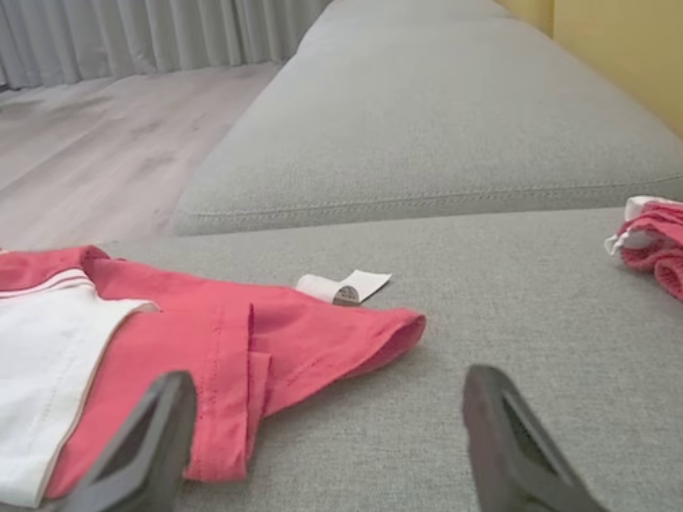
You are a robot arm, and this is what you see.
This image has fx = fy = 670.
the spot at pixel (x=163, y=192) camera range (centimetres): 186.9
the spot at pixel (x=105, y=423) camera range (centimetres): 25.3
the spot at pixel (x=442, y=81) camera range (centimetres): 90.7
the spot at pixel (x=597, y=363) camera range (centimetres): 28.7
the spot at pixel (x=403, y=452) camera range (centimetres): 24.7
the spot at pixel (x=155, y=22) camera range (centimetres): 378.8
